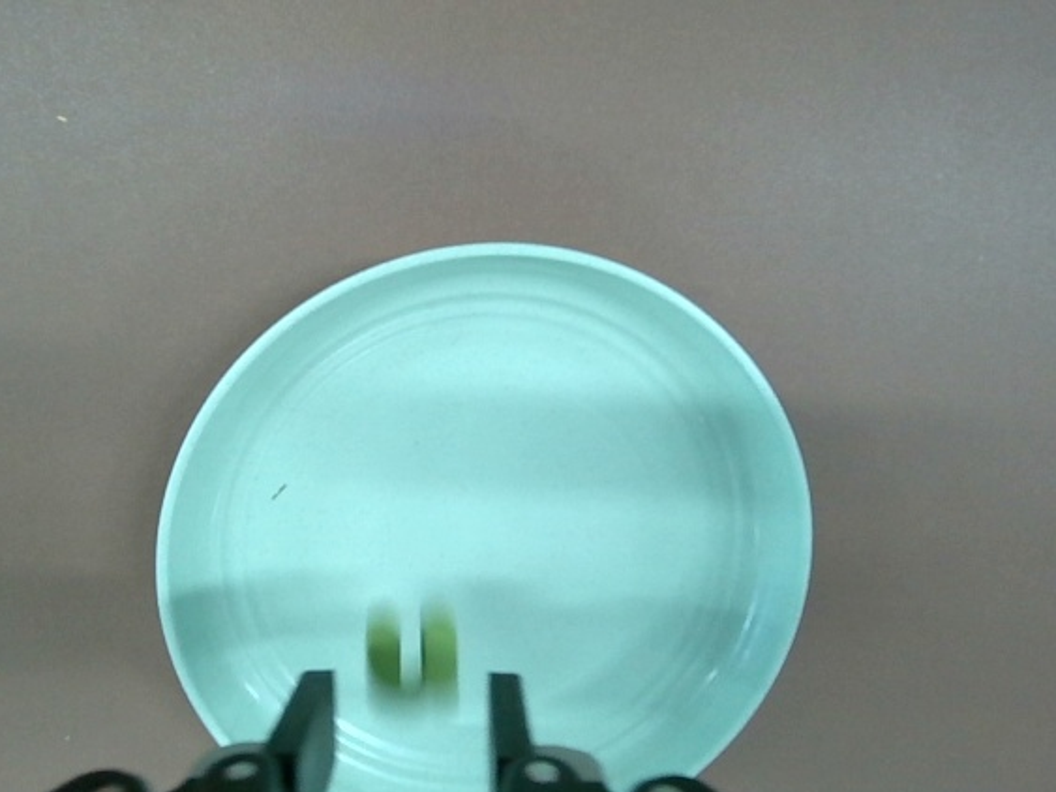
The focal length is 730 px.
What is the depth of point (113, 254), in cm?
21.2
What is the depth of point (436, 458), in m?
0.229
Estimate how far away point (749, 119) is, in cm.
21.7
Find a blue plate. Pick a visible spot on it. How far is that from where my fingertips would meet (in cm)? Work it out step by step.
Where the fingertips would meet: at (414, 717), depth: about 16.4 cm
Blue plate: at (509, 436), depth: about 22.9 cm
Ahead = object depth - fingertip depth = 22.9 - 16.4 = 6.5 cm
Right of the fingertips: about 2.5 cm
Down from the fingertips: about -6.5 cm
Straight-line distance = sqrt(ahead^2 + right^2 + down^2) = sqrt(6.5^2 + 2.5^2 + (-6.5)^2) = 9.5 cm
